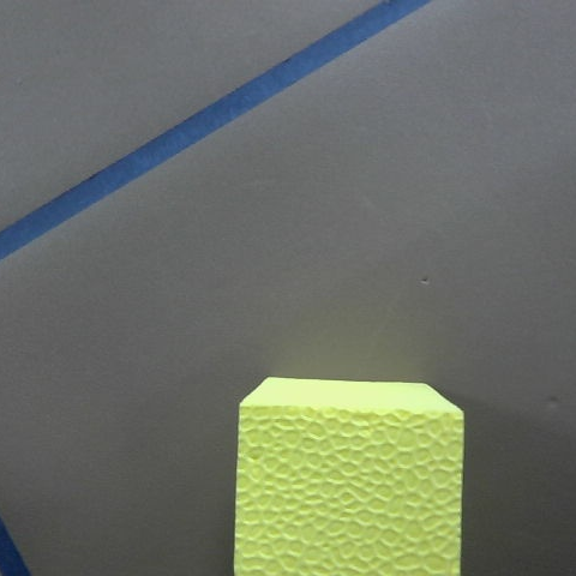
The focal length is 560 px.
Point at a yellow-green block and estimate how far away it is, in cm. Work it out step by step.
Pixel: (351, 465)
Edges: (238, 476), (461, 482)
Size in pixels = sqrt((461 - 238)^2 + (482 - 476)^2) = 223 px
True size ≈ 5.9 cm
Depth = focal length * true size / size in pixels = 560 * 5.9 / 223 = 14.8 cm
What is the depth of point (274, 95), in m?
0.216
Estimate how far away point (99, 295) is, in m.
0.214
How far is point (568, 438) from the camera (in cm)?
20.6
